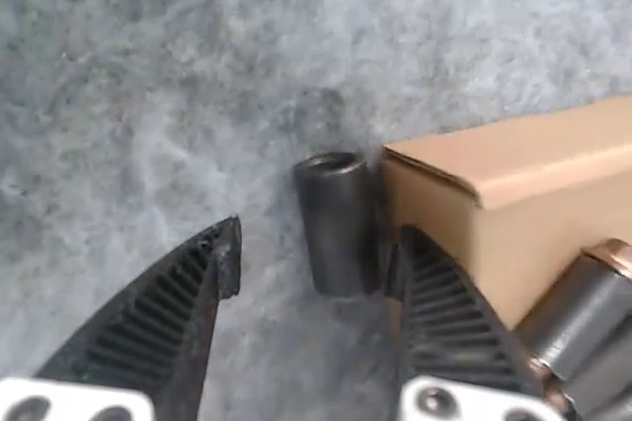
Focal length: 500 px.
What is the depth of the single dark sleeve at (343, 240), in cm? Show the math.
Real span ~ 3.9 cm
Edge pixels: (328, 152), (353, 295)
Apparent span = sqrt((353 - 328)**2 + (295 - 152)**2) = 145 px
Depth = focal length * real span / apparent span = 500 * 3.9 / 145 = 13.4 cm
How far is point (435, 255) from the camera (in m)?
0.117
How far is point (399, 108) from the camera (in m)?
0.140
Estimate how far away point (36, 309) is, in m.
0.122
